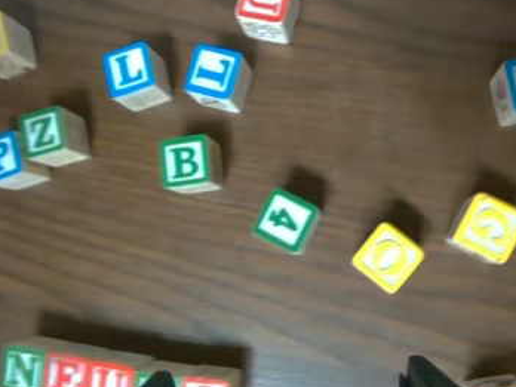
> How wide must the gripper open to fit around the yellow cube at 389,257? Measure in metres.
0.031
> Could you tell me the width of the blue-lettered cube at 135,68? Measure in metres.
0.039
> What's the distance to the blue-lettered cube at 135,68 from the camera position? Measure in metres.
0.301
> how far between the yellow cube at 389,257 and the blue-lettered cube at 135,68
Measure in metres.
0.193
